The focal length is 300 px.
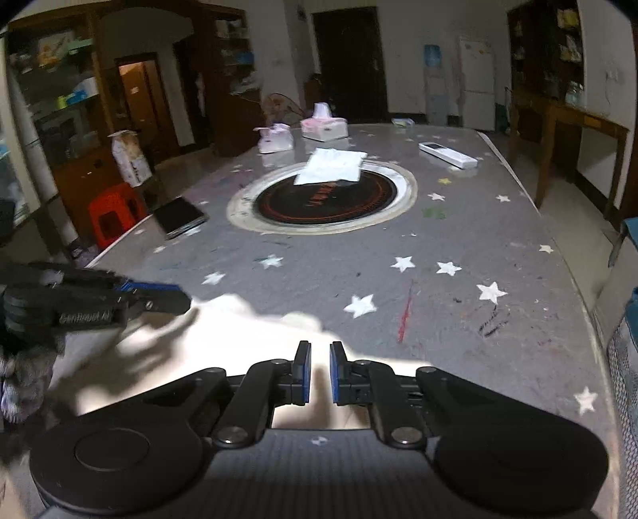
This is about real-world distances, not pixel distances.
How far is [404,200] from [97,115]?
2.518 m

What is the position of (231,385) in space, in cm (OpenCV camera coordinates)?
(-2.8, 3.5, 8.8)

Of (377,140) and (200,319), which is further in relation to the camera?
(377,140)

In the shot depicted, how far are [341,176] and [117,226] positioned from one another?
179.9 cm

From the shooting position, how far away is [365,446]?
0.053 metres

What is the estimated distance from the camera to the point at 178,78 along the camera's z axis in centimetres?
357.0

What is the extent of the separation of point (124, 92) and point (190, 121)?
1290 millimetres

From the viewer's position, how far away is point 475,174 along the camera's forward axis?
46.9cm

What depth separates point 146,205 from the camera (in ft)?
6.473

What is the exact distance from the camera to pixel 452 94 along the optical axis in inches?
136.81

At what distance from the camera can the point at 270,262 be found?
0.325 m

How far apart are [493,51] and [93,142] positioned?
478.3 centimetres

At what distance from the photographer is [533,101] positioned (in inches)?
54.73

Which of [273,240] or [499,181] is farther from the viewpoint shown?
[499,181]

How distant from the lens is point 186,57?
333.0cm

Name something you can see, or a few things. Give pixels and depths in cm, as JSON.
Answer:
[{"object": "folded white cloth", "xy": [333, 165], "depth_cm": 55.3}, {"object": "grey star-printed table", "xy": [458, 223], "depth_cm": 34.2}, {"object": "round dark inset", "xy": [322, 199], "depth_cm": 45.1}]

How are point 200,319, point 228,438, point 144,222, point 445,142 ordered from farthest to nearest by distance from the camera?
1. point 445,142
2. point 144,222
3. point 200,319
4. point 228,438

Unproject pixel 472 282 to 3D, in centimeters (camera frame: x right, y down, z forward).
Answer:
(14.6, 0.5, 25.5)
